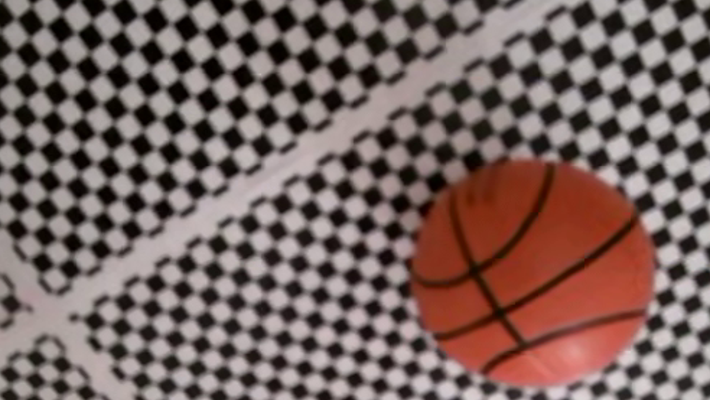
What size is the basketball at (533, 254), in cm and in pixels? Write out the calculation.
Actual size ≈ 5.7 cm
Edges: (533, 161), (533, 384)
Apparent size = 384 - 161 = 223 px
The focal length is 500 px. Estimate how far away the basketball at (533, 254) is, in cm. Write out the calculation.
Depth = focal length × actual size / apparent size = 500 × 5.7 / 223 = 12.8 cm
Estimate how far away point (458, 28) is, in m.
0.154
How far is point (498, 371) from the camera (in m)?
0.128
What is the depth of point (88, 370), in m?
0.194
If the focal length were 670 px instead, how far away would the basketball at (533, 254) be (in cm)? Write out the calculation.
Depth = focal length × actual size / apparent size = 670 × 5.7 / 223 = 17.1 cm
